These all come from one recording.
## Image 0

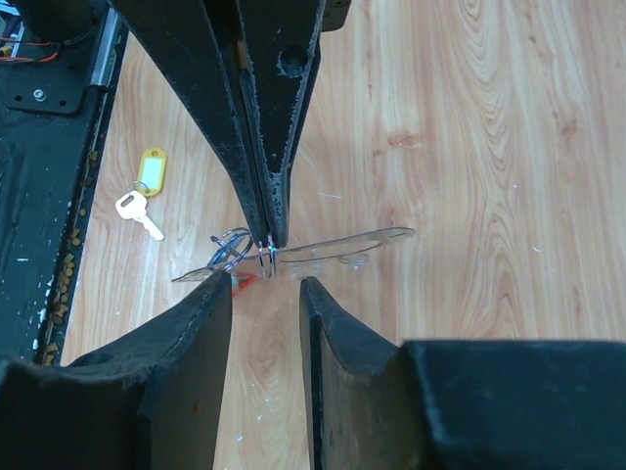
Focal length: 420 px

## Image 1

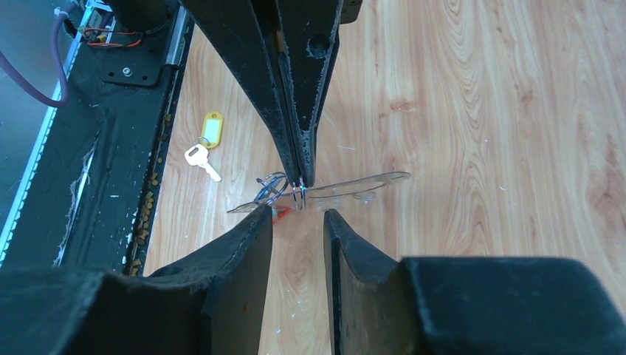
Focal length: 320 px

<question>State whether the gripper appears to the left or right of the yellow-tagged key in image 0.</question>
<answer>right</answer>
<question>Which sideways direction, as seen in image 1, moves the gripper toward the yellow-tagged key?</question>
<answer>left</answer>
